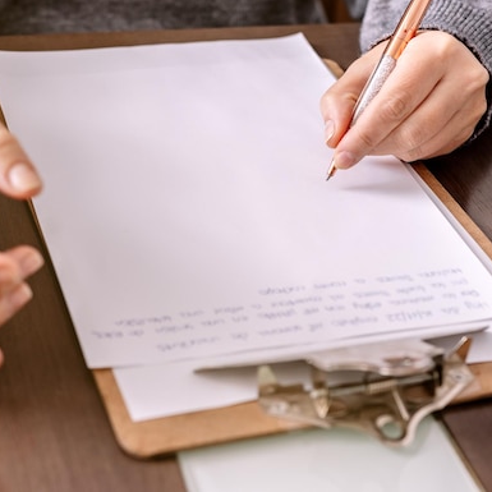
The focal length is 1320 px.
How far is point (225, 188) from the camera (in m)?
0.771
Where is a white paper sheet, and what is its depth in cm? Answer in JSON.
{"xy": [230, 220], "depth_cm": 74.2}
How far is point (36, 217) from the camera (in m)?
0.726
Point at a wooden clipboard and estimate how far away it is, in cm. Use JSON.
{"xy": [266, 423], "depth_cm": 61.8}
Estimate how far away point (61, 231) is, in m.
0.715
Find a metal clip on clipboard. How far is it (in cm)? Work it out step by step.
Position in the image: (372, 387)
Edges: (260, 400), (472, 375)
Size in pixels = √((472 - 260)² + (400 - 375)²) = 213 px
Physical size ≈ 10.2 cm
Depth = focal length × physical size / size in pixels = 1320 × 10.2 / 213 = 63.2 cm
